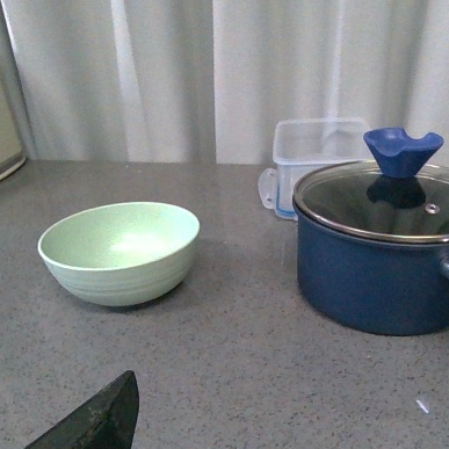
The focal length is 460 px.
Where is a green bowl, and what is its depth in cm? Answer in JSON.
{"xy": [120, 254], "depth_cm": 44.9}
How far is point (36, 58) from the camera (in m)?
0.671
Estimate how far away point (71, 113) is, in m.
0.722
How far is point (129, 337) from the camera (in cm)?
35.9
